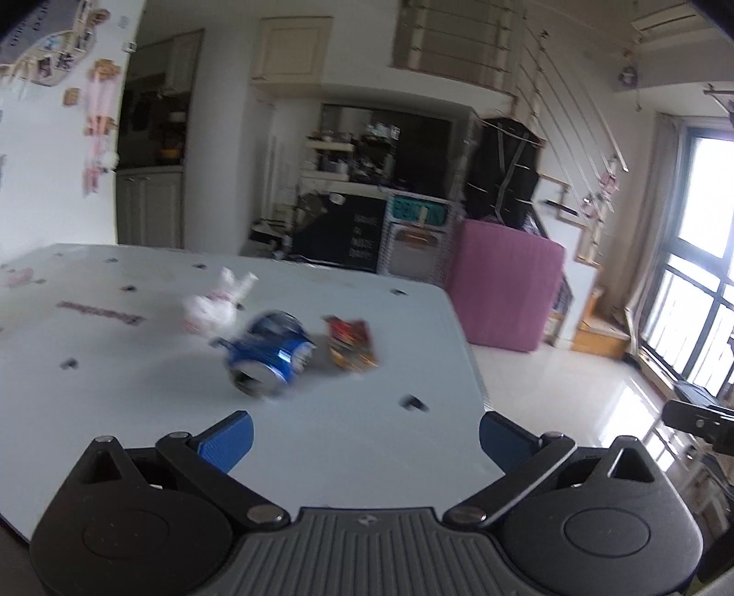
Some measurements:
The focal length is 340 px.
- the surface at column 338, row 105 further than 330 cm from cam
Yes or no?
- No
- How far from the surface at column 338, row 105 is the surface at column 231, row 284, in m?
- The distance is about 2.241 m.
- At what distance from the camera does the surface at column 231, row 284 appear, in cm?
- Roughly 48.8 cm.
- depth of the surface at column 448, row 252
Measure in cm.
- Maybe 208.8 cm.
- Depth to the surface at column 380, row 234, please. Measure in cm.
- 214.5 cm or so.
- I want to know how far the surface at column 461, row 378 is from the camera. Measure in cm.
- Its depth is about 42.3 cm.
